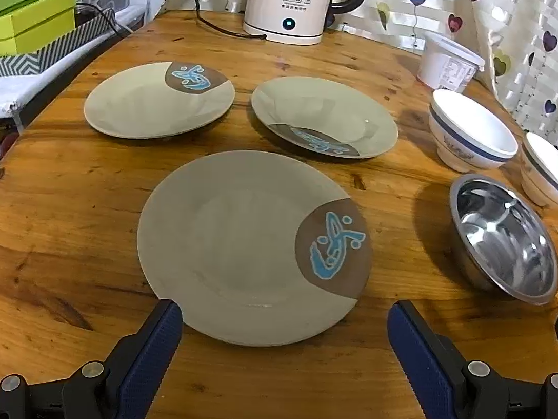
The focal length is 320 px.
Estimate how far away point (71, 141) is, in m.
0.237
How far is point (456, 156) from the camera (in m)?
0.280
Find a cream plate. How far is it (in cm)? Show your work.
Pixel: (259, 248)
Endpoints: (142, 211), (364, 285)
Size in the image = sqrt((364 - 142)^2 + (285 - 211)^2) = 234 px
Physical size ≈ 14.5 cm
Depth = focal length * physical size / size in the image = 320 * 14.5 / 234 = 19.8 cm
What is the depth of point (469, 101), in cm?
31.1
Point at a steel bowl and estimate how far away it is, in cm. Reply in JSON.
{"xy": [502, 243], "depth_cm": 23.7}
